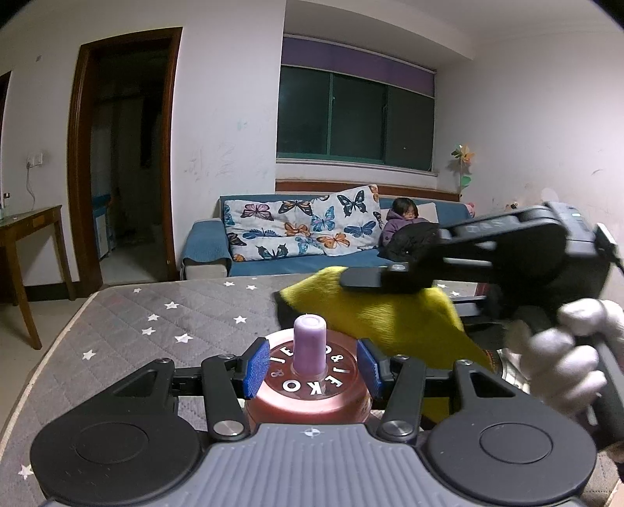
distance point (259, 352) and point (311, 191)
Answer in m.
about 2.42 m
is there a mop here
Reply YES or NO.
NO
Let me know the depth of the dark wooden doorway at (124, 156). Answer in m.
about 3.08 m
Point to the grey quilted star-printed table cover, then give the depth in m.
(156, 312), 0.48 m
Where in the image do you see the short lilac cylindrical knob, and how far from the camera (in m)?
(310, 343), 0.12 m
I want to know how far the blue sofa at (296, 265) is from the camera. Answer in m.
about 1.72 m
